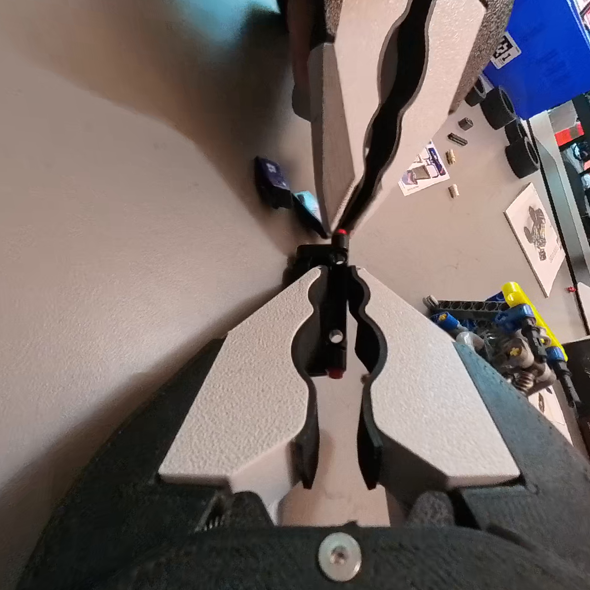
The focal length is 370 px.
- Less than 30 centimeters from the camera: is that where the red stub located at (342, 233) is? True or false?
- true
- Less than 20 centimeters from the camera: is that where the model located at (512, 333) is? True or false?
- true
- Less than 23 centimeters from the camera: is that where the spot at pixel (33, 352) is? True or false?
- true
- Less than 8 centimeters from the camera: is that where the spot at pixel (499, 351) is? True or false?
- false
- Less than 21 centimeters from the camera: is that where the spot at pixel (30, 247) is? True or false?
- true
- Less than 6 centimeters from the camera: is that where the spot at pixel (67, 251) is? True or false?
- false
